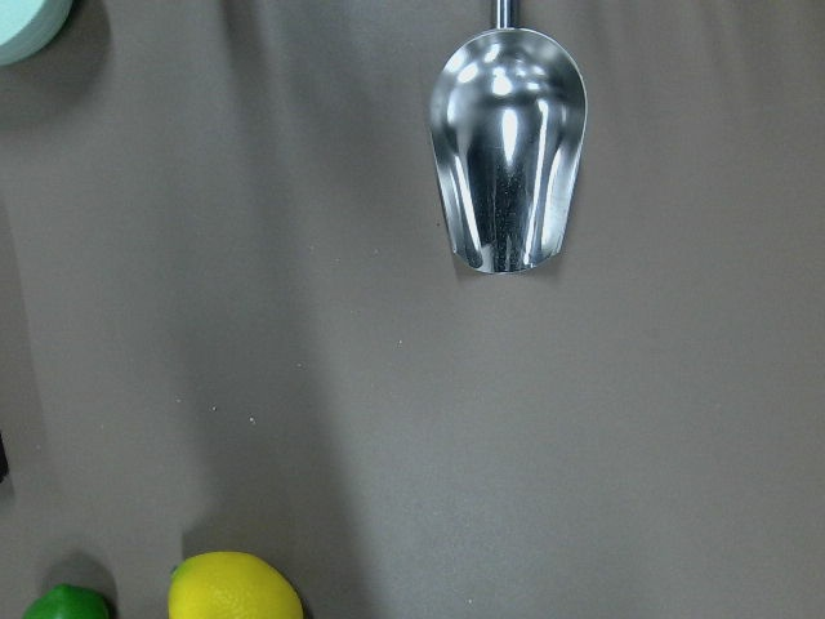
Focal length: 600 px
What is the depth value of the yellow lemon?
Approximately 35.7 centimeters
